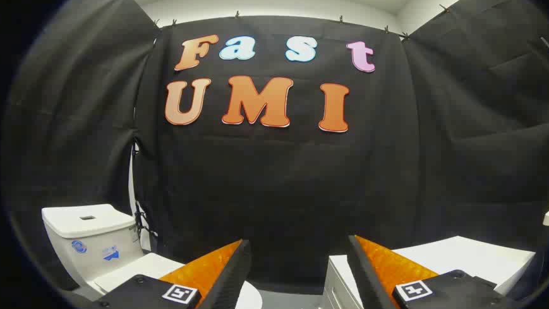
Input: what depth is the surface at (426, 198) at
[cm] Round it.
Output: Estimated at 101 centimeters.
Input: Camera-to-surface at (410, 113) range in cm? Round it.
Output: About 110 centimeters from the camera.
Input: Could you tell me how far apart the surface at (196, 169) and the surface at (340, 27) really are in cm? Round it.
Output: Somewhere around 152 centimeters.
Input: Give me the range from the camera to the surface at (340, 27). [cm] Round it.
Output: It's about 117 centimeters away.
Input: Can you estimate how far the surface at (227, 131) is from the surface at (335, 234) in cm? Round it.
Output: My estimate is 94 centimeters.
